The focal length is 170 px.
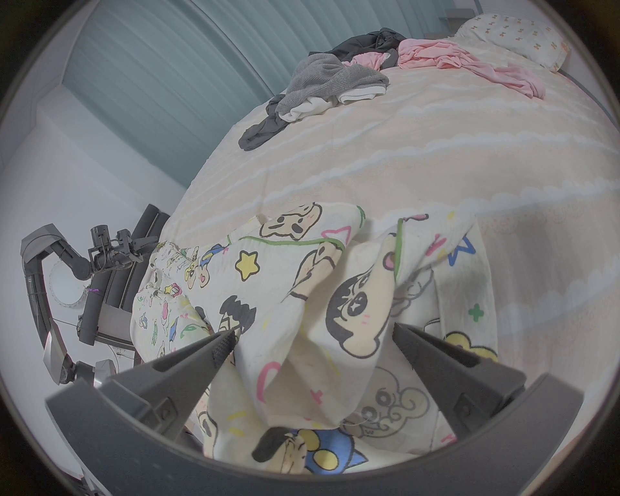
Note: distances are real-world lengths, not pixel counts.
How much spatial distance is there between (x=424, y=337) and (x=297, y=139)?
0.313 m

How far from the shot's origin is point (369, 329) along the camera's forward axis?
0.057m

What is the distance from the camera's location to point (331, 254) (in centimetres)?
8.4

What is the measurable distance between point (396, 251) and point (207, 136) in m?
2.034

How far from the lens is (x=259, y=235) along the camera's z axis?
0.125m

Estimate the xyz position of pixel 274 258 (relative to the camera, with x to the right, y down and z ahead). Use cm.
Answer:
(-2.2, 0.7, 10.8)

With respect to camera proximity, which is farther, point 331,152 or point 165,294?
point 165,294

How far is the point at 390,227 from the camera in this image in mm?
111

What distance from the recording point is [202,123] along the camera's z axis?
121.9cm

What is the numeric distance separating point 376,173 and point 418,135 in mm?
70

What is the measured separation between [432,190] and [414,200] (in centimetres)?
1.7

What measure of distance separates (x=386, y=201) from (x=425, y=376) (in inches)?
4.62

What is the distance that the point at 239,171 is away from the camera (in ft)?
1.096

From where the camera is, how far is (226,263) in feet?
0.427

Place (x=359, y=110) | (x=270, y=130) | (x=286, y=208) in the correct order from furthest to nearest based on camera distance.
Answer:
(x=270, y=130), (x=359, y=110), (x=286, y=208)

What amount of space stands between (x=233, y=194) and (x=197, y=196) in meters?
0.290

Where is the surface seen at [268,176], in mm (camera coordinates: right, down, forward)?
(-63, -112, 245)

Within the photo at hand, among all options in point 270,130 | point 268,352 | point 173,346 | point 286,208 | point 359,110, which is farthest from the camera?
point 270,130

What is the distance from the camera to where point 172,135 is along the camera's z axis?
123.6 cm

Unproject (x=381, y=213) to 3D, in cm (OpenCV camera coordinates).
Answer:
(5.5, -2.7, 12.0)

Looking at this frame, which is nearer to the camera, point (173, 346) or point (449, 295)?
point (449, 295)

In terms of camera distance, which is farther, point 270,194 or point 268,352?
point 270,194

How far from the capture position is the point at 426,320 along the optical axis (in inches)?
2.96
